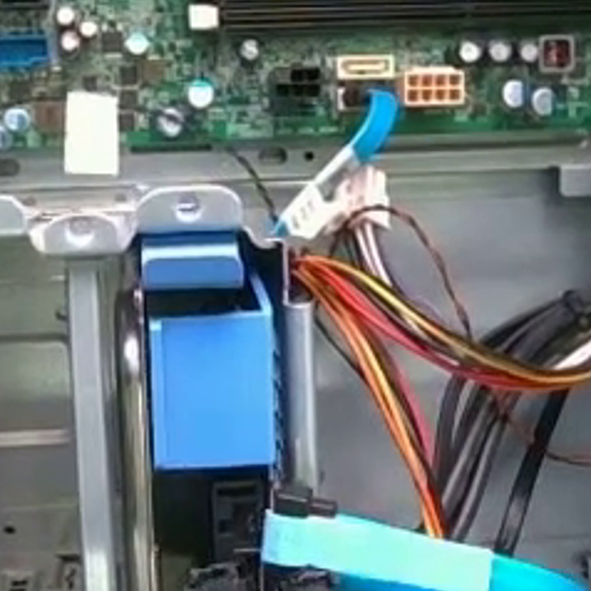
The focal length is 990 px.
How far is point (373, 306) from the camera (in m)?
0.274
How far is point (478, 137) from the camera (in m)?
0.319
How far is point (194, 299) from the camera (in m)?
0.171
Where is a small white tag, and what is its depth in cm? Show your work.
Location: (88, 112)
Edge pixels: (93, 93), (93, 175)
Apparent span = 175 - 93 = 82 px
True span ≈ 2.2 cm
Depth = focal length · true span / apparent span = 990 · 2.2 / 82 = 26.6 cm
